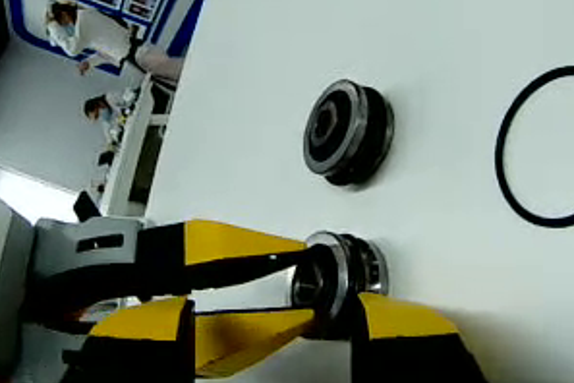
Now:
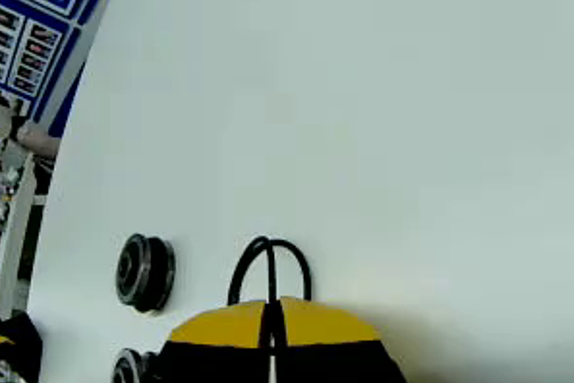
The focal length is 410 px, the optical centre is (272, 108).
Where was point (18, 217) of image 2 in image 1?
[133, 138]
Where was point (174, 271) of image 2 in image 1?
[393, 129]
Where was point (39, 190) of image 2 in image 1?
[157, 110]
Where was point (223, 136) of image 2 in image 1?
out of view
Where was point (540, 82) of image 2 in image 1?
out of view
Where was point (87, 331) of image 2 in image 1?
hidden
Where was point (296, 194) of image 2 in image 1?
out of view
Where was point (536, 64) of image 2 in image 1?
out of view
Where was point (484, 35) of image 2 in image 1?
out of view
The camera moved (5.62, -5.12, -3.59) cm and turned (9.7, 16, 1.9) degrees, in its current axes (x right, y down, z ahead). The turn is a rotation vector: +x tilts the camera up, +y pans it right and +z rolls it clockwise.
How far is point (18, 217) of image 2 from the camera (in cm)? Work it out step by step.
In image 1: (133, 138)
Lens distortion: too large to triangulate
Depth by eye ≈ 163.4 cm
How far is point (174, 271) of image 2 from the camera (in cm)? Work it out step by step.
In image 1: (393, 129)
Lens distortion: too large to triangulate
Depth by eye ≈ 20.1 cm
